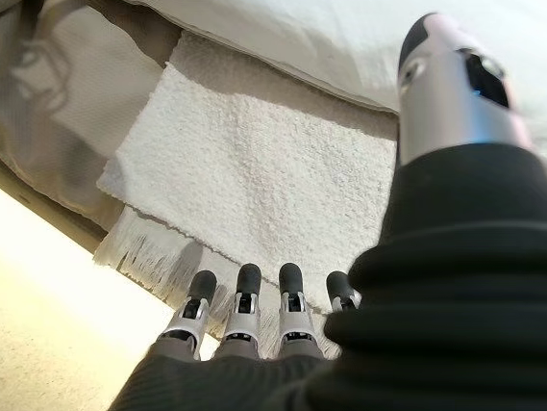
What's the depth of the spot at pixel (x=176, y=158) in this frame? The depth is 26.8cm.
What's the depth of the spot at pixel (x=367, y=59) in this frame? The depth is 22.3cm.
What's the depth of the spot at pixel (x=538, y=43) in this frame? The depth is 25.5cm.
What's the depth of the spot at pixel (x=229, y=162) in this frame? The depth is 26.8cm.
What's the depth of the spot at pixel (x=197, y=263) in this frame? The depth is 26.5cm.
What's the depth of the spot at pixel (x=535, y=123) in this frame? The depth is 24.5cm.
